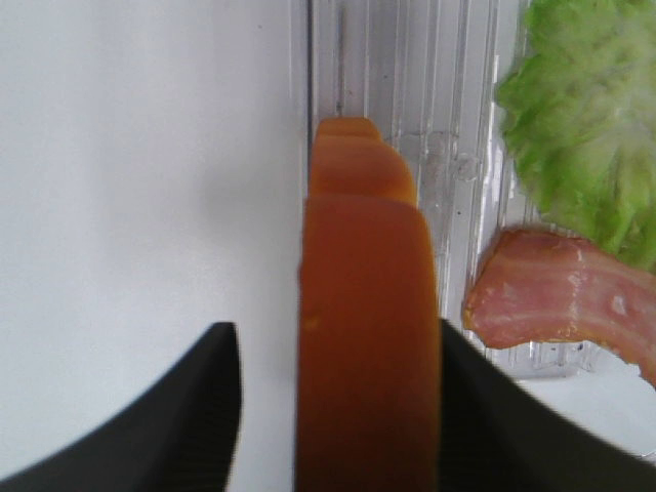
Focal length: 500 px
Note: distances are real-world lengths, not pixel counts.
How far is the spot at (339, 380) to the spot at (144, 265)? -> distance from the spot at (339, 380) to the spot at (144, 265) is roughly 14.3 centimetres
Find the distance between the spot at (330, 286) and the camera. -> The camera is separated from the spot at (330, 286) by 6.6 centimetres.
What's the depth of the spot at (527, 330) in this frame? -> The camera is separated from the spot at (527, 330) by 20.8 centimetres.
